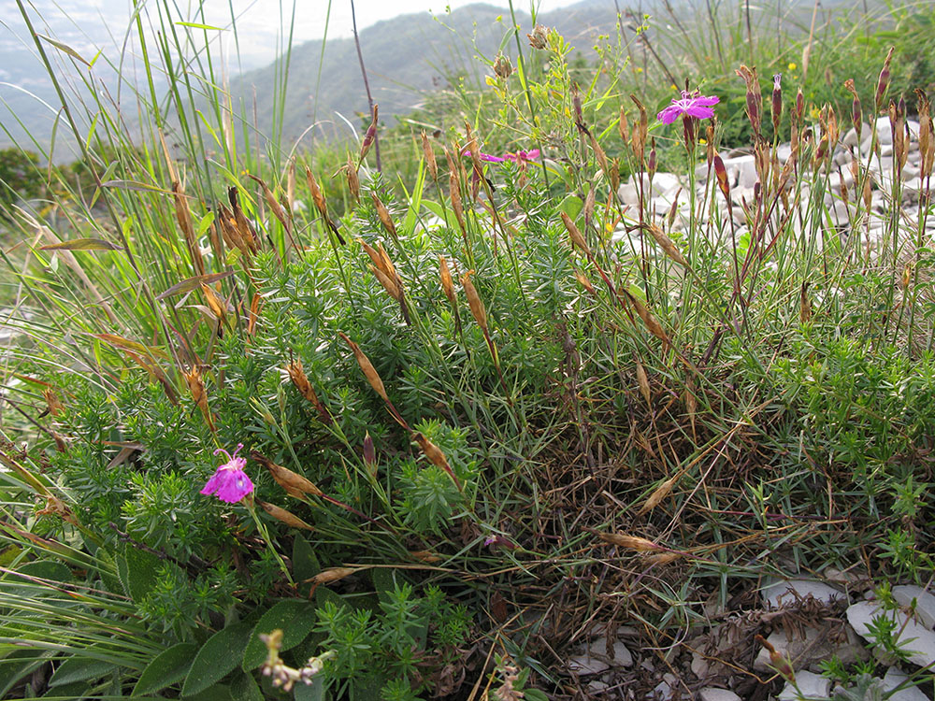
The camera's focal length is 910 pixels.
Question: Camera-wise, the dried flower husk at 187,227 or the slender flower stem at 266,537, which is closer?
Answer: The slender flower stem.

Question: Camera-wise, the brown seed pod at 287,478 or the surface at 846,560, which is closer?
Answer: The brown seed pod at 287,478.

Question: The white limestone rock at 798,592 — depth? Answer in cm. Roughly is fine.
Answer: ~37 centimeters.

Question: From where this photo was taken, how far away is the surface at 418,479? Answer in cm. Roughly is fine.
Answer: ~33 centimeters.

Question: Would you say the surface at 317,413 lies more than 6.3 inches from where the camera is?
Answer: Yes.

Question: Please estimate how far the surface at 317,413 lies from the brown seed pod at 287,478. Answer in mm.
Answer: ~61 millimeters.

